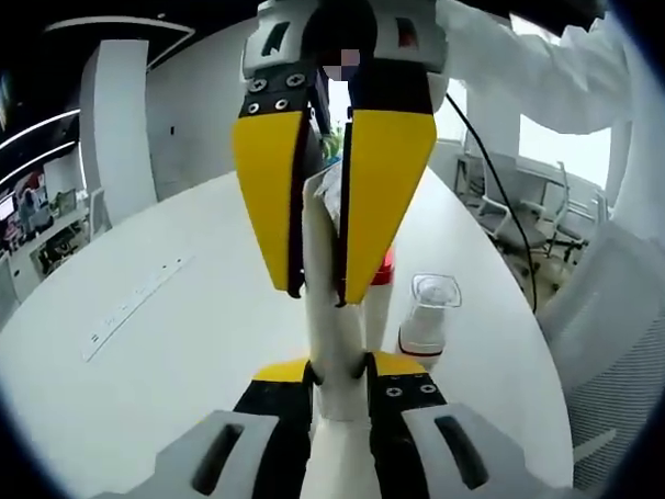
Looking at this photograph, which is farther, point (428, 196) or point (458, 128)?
point (458, 128)

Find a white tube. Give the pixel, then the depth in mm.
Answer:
[333, 362], 92 mm

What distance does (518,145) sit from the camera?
169.7 cm

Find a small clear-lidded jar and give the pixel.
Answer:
[427,319]

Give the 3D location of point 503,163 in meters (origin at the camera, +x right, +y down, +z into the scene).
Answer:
(1.315, -0.659, 1.344)

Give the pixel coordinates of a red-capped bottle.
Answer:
(379, 303)

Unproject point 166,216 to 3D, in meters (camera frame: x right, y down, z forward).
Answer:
(-0.554, -0.108, 0.624)

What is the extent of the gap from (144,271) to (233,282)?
223 mm

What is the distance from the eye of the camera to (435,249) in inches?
15.27

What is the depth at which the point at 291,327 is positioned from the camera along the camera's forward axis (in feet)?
0.813

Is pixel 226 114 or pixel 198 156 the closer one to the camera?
pixel 226 114

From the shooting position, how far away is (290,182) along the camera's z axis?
7.8cm

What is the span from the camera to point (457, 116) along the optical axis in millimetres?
1835

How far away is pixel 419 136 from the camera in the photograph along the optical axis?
0.068 meters

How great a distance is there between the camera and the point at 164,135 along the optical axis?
7.882 feet

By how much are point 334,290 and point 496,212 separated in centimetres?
184.9

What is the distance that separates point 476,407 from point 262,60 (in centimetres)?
28.4

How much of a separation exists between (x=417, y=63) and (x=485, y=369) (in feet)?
0.838

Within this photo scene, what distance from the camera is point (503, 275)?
0.303m
